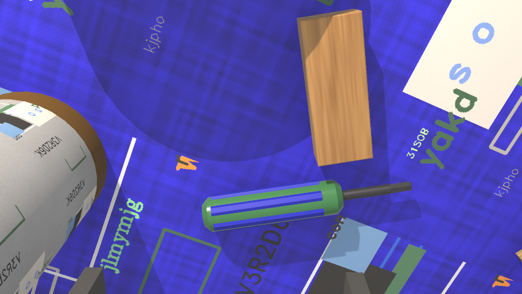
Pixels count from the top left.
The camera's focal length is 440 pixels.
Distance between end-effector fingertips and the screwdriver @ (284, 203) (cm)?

7.5

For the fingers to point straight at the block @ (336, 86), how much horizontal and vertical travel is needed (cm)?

4.2 right; 4.7 up

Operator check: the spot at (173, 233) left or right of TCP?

left

